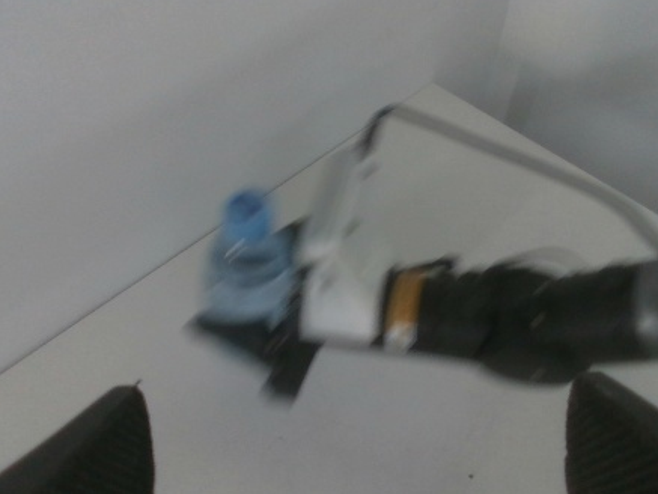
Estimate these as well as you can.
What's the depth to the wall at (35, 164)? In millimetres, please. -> 501 millimetres.
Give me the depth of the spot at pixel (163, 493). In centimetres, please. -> 54.0 centimetres.
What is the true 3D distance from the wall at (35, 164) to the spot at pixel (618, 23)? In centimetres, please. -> 63.6 centimetres.
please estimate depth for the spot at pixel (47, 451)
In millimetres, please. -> 93 millimetres.
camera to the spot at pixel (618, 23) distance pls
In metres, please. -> 0.776 metres.
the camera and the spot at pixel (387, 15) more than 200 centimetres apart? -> No.
